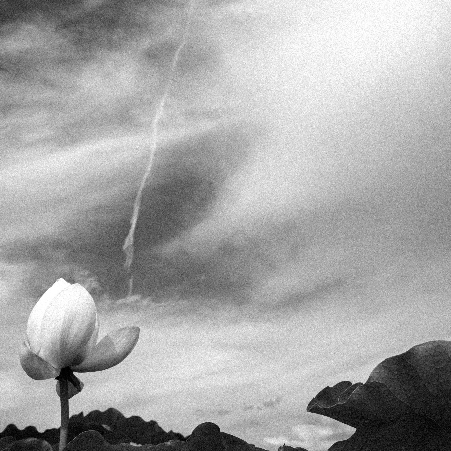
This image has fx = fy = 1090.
Give the depth of the lotus flower stem at (63, 409) relative to the camera. In cm, please.
=> about 149 cm
Camera-to-lotus flower petal at (67, 325) range, in cm?
=> about 148 cm
Give the 3D distance separating the lotus flower petal at (67, 325) and the lotus flower stem at (63, 409). In cm, please.
=> about 11 cm
Is the distance from the camera to pixel (385, 381) greater than the distance to pixel (83, 308)? (Y/N)
=> N
Can you estimate how far pixel (83, 308) is from pixel (67, 357), in cm?
=> about 7 cm
At what distance from the camera does pixel (67, 357) appear, in cm?
=> about 150 cm
